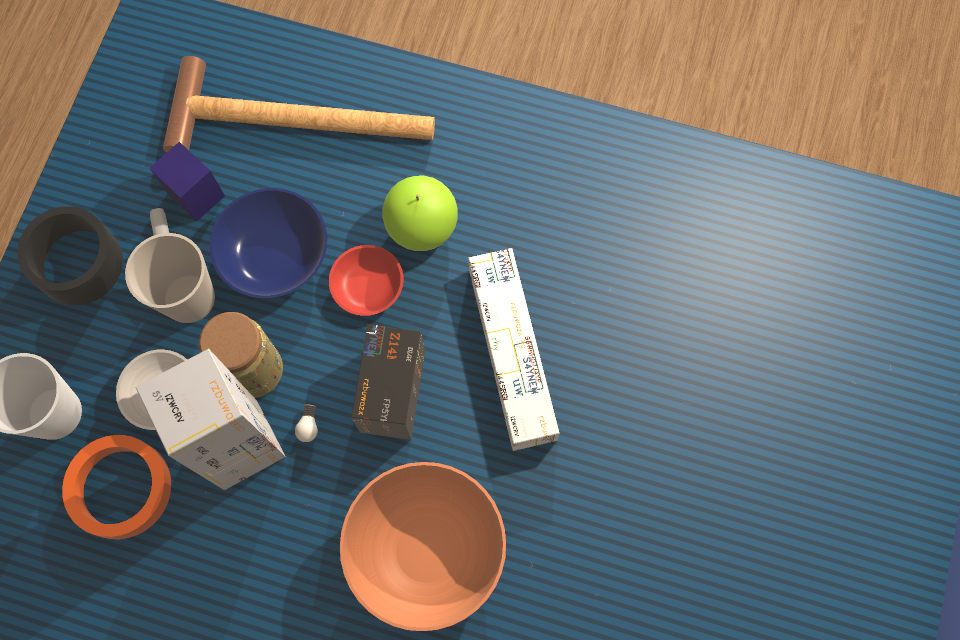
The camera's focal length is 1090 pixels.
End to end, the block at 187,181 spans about 74 millimeters.
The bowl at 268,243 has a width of 121 millimeters.
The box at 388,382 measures 60 millimeters across.
